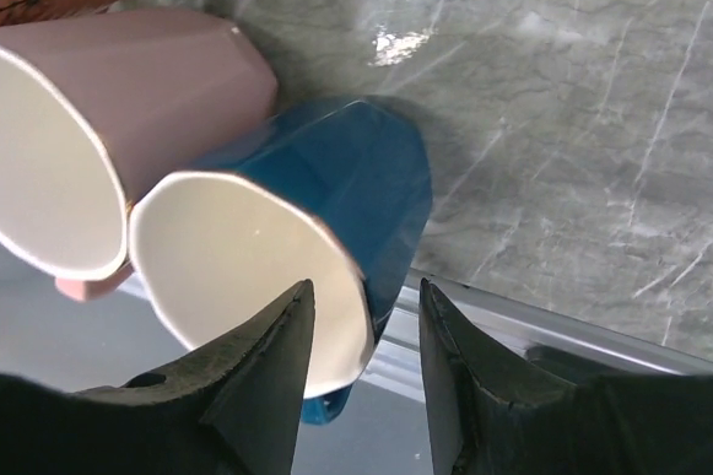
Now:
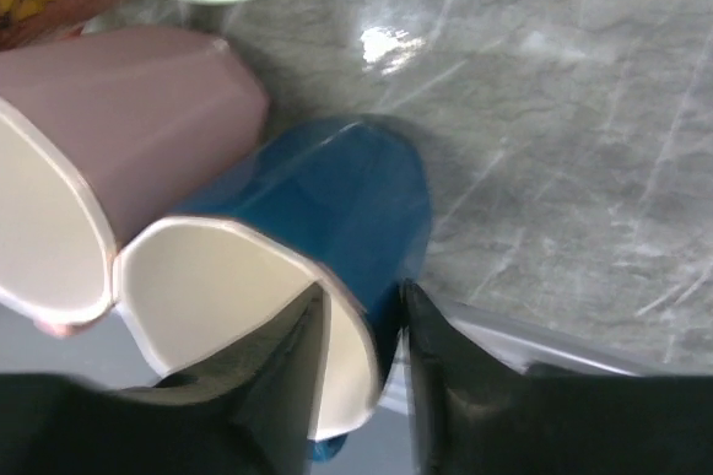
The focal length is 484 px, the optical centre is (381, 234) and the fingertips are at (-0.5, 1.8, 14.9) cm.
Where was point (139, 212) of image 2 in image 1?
[152, 173]
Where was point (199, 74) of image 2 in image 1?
[212, 53]
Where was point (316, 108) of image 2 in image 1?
[322, 90]
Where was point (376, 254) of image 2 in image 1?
[374, 223]
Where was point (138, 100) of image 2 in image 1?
[154, 71]
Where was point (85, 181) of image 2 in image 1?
[103, 142]
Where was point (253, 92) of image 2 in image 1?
[262, 72]
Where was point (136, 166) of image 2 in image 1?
[151, 132]
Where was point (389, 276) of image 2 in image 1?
[386, 246]
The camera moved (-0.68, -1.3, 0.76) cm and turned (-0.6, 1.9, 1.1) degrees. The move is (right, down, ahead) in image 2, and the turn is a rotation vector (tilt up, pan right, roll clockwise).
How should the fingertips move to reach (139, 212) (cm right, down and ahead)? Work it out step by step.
Same point in image 1: (152, 173)
Lens distortion: small
Without the rotation = (152, 173) rotated by (0.6, -1.9, -1.1) degrees = (131, 171)
Disparity in y = 171 - 212 = -41 px
Pixels from centre = 171 - 234 = -63 px
Depth = (focal length · move down - pixels from centre · move ahead) / disparity = (484 · (-1.3) - (-63) · 0.76) / (-41) = (-629.2 - (-47.88)) / (-41) = -581.32 / (-41) = 14.2 cm
Right of the camera = (x - centre x) · depth / focal length = (139 - 381) · 14.2 / 484 = -7.1 cm
Down from the camera = (y - centre y) · depth / focal length = (212 - 234) · 14.2 / 484 = -0.6 cm
Offset = (right, down, depth) - fingertips = (-7.1, -0.6, 14.2) - (-0.5, 1.8, 14.9) = (-6.6, -2.4, -0.7) cm
Between the fingers? no
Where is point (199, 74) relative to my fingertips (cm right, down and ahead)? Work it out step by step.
Same point in image 1: (212, 53)
Lens distortion: small
Without the rotation = (212, 53) rotated by (0.6, -1.9, -1.1) degrees = (189, 48)
Disparity in y = 48 - 74 = -26 px
Pixels from centre = 48 - 234 = -186 px
Depth = (focal length · move down - pixels from centre · move ahead) / disparity = (484 · (-1.3) - (-186) · 0.76) / (-26) = (-629.2 - (-141.36)) / (-26) = -487.84 / (-26) = 18.8 cm
Right of the camera = (x - centre x) · depth / focal length = (199 - 381) · 18.8 / 484 = -7.1 cm
Down from the camera = (y - centre y) · depth / focal length = (74 - 234) · 18.8 / 484 = -6.2 cm
Offset = (right, down, depth) - fingertips = (-7.1, -6.2, 18.8) - (-0.5, 1.8, 14.9) = (-6.6, -8.0, 3.9) cm
Between the fingers? no
